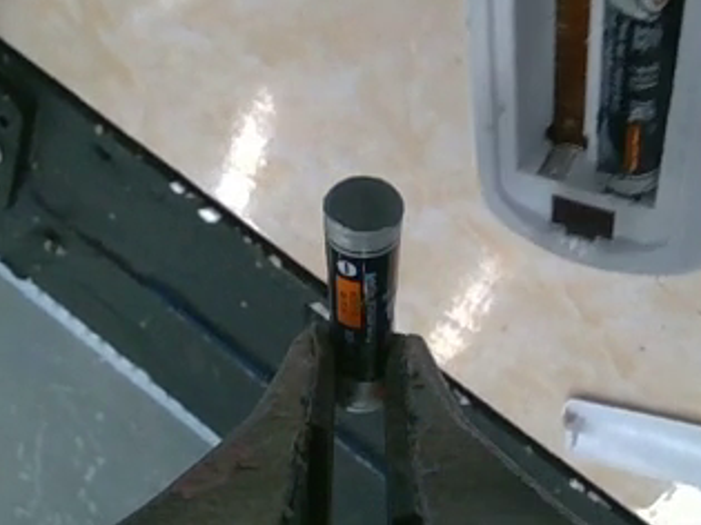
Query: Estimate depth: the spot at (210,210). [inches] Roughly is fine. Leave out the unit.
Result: 16
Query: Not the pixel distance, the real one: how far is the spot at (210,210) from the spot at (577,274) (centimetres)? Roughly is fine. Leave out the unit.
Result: 16
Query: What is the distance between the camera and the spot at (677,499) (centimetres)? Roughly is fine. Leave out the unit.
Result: 35
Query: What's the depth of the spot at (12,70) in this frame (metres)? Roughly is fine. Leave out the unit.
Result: 0.43
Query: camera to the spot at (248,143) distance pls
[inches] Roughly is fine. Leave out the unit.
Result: 15
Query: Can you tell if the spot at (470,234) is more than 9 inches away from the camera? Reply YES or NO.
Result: YES.
